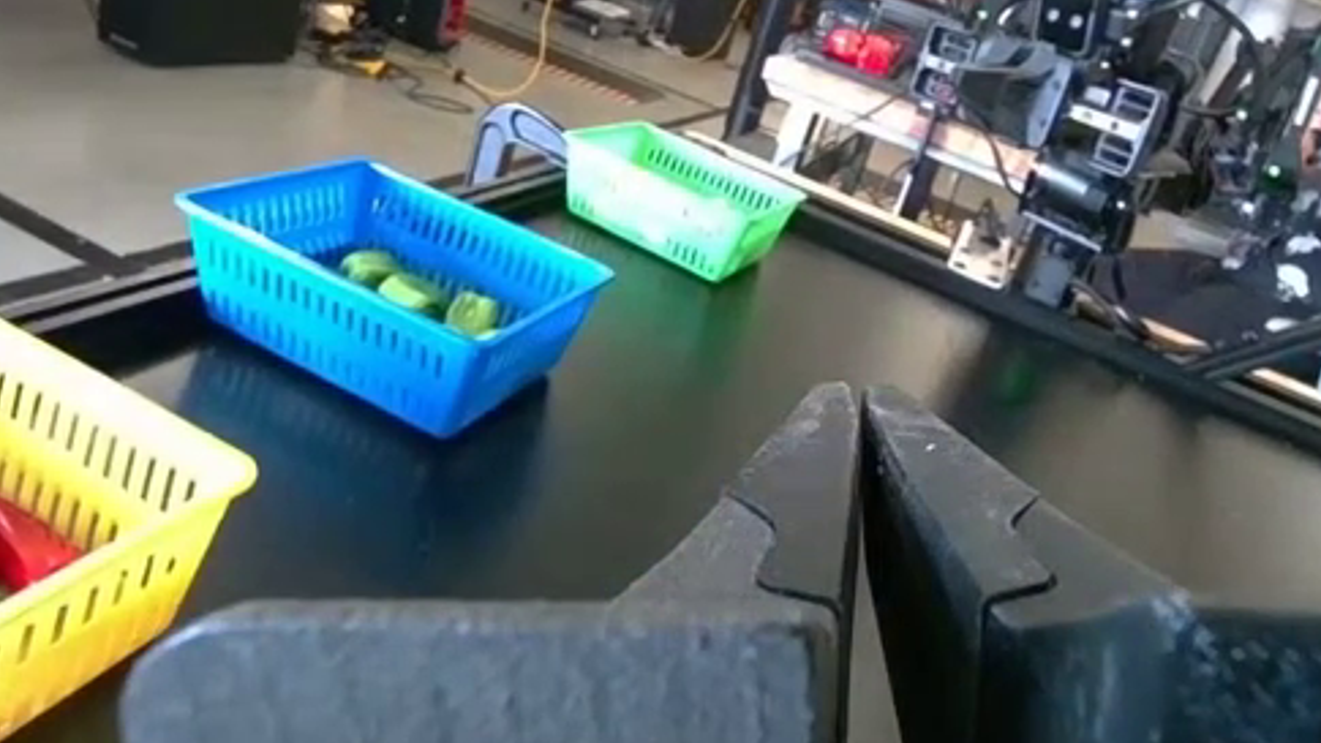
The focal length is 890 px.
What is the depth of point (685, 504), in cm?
37.5
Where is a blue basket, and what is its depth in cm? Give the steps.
Pixel: (442, 382)
Edges: (199, 191), (550, 366)
Size in pixels = √((550 − 199)² + (366 − 191)²) = 392 px
Actual size ≈ 16.2 cm
Depth = focal length × actual size / size in pixels = 890 × 16.2 / 392 = 36.8 cm
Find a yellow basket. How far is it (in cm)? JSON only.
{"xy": [61, 442], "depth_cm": 24.7}
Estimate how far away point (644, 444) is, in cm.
40.5
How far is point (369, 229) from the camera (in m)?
0.456
